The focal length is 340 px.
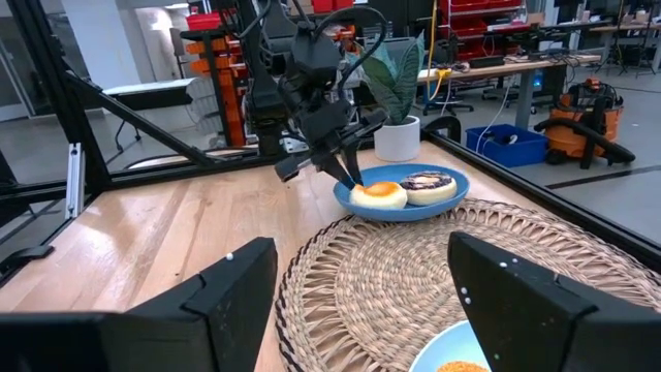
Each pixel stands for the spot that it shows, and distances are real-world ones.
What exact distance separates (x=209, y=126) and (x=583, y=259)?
2858 mm

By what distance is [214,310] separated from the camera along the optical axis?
60 mm

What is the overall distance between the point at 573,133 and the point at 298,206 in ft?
9.052

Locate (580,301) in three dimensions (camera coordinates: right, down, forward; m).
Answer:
(0.047, 0.021, 0.062)

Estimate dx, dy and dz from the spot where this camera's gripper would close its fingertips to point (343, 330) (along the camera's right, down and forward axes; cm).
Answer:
(-0.1, 10.8, 19.0)

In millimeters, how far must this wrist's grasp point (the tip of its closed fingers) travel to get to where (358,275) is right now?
268

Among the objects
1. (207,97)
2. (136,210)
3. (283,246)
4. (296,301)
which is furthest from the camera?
(207,97)

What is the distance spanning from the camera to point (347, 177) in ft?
1.589

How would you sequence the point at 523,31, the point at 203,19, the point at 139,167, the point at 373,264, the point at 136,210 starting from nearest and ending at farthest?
the point at 373,264 → the point at 136,210 → the point at 139,167 → the point at 203,19 → the point at 523,31

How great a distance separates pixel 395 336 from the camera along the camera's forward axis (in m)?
0.288

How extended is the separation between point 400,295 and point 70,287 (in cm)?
39.3

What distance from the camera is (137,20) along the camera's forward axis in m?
4.335

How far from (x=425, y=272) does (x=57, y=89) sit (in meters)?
0.698

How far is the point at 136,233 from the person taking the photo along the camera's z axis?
0.518 metres

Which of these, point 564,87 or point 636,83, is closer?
point 564,87

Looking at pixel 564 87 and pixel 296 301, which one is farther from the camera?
pixel 564 87

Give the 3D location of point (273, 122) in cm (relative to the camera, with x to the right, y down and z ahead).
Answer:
(-12.7, -14.1, 71.8)

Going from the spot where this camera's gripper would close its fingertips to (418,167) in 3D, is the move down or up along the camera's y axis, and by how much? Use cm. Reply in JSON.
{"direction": "up", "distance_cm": 5.3}

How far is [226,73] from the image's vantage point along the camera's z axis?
247.8 cm

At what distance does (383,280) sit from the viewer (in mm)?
355

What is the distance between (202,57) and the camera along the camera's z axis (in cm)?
246.4

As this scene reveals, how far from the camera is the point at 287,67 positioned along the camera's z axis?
0.440 meters

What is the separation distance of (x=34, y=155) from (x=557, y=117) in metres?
4.793

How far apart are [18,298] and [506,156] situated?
2839 millimetres

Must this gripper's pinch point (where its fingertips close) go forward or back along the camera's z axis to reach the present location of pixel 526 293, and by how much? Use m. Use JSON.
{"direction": "back", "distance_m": 0.039}

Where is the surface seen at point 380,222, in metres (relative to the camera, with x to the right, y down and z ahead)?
(0.066, 0.047, 0.461)

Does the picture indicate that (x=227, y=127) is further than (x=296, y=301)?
Yes
